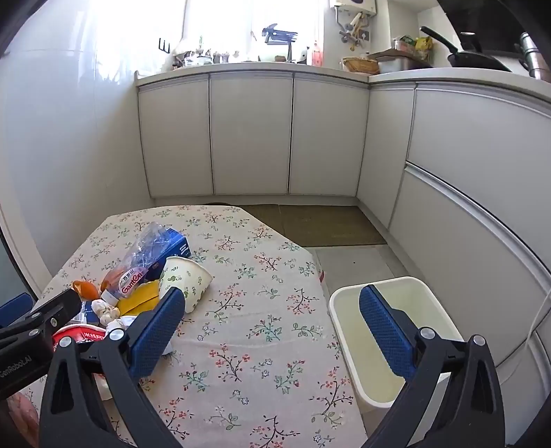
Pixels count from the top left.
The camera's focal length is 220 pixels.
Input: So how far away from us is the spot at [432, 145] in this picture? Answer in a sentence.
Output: Looking through the camera, the spot at [432, 145] is about 54 cm away.
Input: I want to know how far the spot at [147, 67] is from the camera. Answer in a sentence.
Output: From the lens, the spot at [147, 67] is about 81 cm away.
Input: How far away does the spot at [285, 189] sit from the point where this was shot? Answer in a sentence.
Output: From the lens, the spot at [285, 189] is about 115 cm away.
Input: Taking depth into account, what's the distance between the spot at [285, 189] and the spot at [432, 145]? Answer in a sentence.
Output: The vector from the spot at [285, 189] to the spot at [432, 145] has a length of 77 cm.
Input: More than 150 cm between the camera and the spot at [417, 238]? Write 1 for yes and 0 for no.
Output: 0
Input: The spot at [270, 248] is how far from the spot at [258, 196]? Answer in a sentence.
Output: The estimated distance from the spot at [270, 248] to the spot at [258, 196] is 75 cm.
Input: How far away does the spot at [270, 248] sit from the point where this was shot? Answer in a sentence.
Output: The spot at [270, 248] lies at roughly 45 cm from the camera.
